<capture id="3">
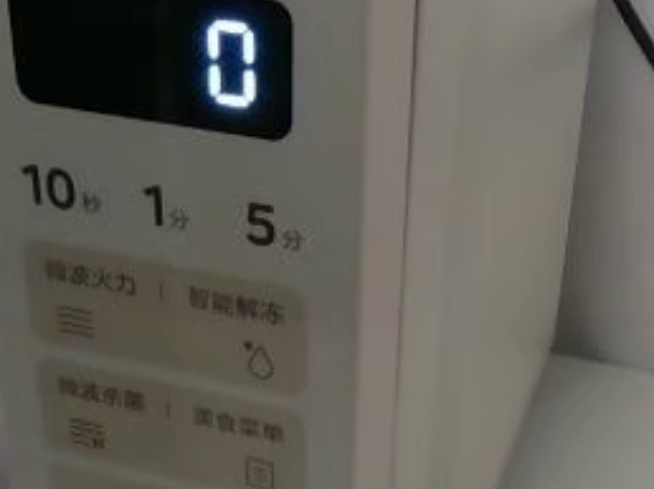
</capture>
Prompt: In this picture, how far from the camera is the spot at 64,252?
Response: Around 20.0 cm.

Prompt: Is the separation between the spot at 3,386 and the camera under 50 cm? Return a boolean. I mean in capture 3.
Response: True

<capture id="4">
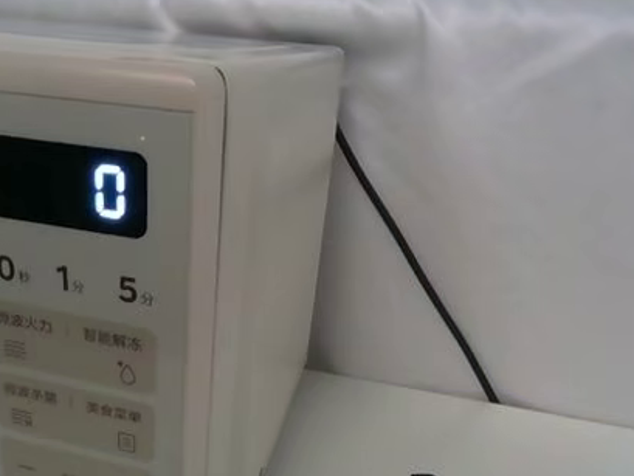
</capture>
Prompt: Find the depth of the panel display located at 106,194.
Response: Around 16.5 cm.

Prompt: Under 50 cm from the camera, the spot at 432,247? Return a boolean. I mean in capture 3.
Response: True

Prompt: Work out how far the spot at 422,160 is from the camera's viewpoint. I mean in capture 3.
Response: Around 18.6 cm.

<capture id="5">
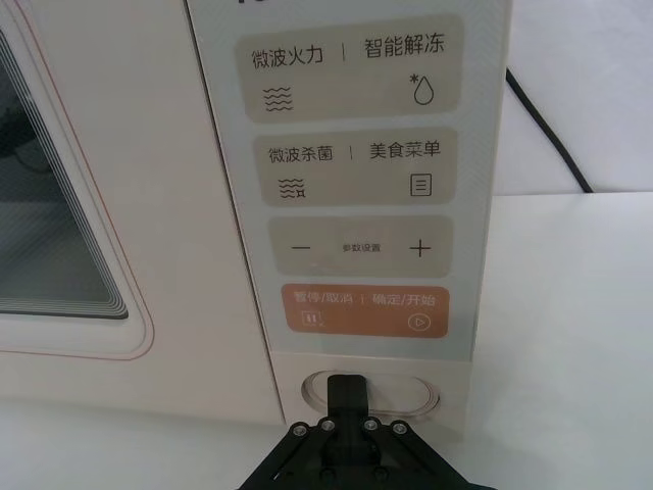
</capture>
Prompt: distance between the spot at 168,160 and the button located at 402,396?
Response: Around 12.6 cm.

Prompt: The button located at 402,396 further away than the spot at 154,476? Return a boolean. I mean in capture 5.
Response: False

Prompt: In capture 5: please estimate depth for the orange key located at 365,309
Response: Around 14.4 cm.

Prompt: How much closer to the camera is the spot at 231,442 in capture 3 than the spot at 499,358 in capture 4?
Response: 28.2 cm.

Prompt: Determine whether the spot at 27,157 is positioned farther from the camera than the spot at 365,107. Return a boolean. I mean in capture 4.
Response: False

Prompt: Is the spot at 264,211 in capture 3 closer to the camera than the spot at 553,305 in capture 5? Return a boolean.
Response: True

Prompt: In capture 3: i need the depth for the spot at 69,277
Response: Around 20.2 cm.

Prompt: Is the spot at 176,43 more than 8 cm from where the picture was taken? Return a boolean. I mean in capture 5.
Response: True

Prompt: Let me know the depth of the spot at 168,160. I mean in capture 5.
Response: Around 12.8 cm.

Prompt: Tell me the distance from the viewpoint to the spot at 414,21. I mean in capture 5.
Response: Around 9.6 cm.

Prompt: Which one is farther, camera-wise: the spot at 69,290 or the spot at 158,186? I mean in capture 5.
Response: The spot at 69,290.

